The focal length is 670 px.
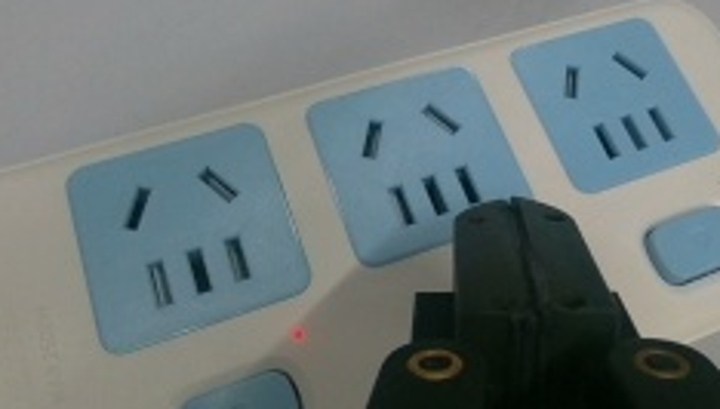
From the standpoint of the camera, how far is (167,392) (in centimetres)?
10.6

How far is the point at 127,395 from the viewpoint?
10.6cm

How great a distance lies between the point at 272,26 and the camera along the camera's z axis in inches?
6.69

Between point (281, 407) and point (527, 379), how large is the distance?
1.74 inches

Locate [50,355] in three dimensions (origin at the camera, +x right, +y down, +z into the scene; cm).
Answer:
(-4.7, 2.3, 10.9)

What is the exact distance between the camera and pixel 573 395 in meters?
0.07

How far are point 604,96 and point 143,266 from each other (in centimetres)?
9.0

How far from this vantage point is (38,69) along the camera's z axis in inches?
6.46

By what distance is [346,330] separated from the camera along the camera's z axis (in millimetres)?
109

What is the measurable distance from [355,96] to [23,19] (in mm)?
93

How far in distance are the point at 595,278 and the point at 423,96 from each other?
58mm

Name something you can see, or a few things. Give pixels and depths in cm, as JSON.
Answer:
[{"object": "small red lamp", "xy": [300, 336], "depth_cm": 10.9}]

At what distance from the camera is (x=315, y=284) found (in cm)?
11.2

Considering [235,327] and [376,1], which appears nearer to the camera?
[235,327]

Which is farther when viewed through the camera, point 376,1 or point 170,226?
point 376,1

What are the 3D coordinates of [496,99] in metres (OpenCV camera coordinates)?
(0.027, -0.020, 0.127)

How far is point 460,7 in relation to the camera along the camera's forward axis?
17.3cm
